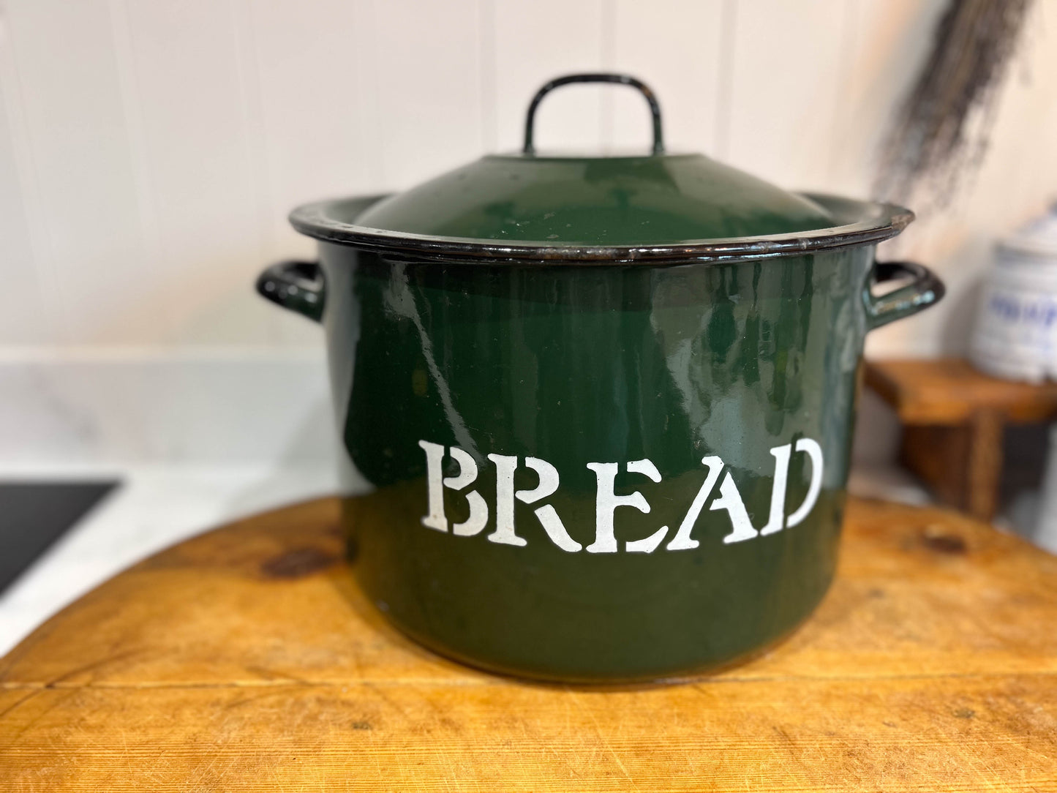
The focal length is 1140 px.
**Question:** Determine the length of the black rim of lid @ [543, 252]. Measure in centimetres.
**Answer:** 30.0 cm

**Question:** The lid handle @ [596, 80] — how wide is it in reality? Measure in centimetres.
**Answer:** 7.4 cm

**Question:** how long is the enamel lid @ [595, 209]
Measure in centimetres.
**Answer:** 32.5 cm

